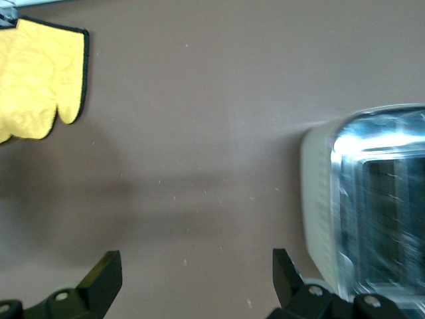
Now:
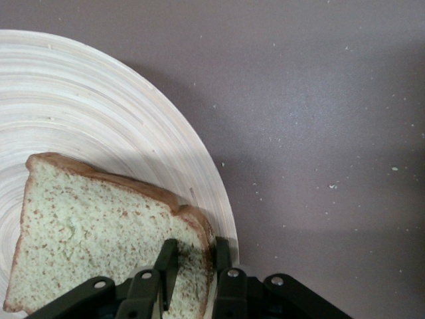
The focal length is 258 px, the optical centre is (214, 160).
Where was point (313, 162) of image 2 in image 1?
[241, 186]
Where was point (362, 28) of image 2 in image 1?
[256, 132]
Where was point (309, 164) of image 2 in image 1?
[240, 187]
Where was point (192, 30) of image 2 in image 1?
[189, 137]
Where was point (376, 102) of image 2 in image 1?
[265, 160]
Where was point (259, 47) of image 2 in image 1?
[216, 142]
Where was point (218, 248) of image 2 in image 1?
on the gripper
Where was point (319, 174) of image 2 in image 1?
[244, 191]
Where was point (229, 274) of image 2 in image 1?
on the gripper
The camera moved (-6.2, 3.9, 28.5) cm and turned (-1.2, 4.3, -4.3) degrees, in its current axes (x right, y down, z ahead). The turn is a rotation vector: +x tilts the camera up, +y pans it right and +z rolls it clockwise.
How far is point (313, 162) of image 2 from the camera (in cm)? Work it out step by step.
Same point in image 1: (241, 186)
Lens distortion: small
Corrected for the turn = (241, 186) rotated by (1.2, -4.3, 4.3) degrees = (220, 182)
Disparity in x = 220 − 313 = -93 px
Pixels from centre = 220 − 214 = 6 px
Depth = (focal length × move right − pixels from centre × move ahead) / disparity = (258 × (-6.2) − 6 × 28.5) / (-93) = (-1599.6 − 171) / (-93) = -1770.6 / (-93) = 19.0 cm
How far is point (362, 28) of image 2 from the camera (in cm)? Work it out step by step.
Same point in image 1: (256, 132)
Lens distortion: small
Corrected for the turn = (256, 132) rotated by (1.2, -4.3, 4.3) degrees = (239, 129)
Disparity in x = 239 − 362 = -123 px
Pixels from centre = 239 − 214 = 25 px
Depth = (focal length × move right − pixels from centre × move ahead) / disparity = (258 × (-6.2) − 25 × 28.5) / (-123) = (-1599.6 − 712.5) / (-123) = -2312.1 / (-123) = 18.8 cm
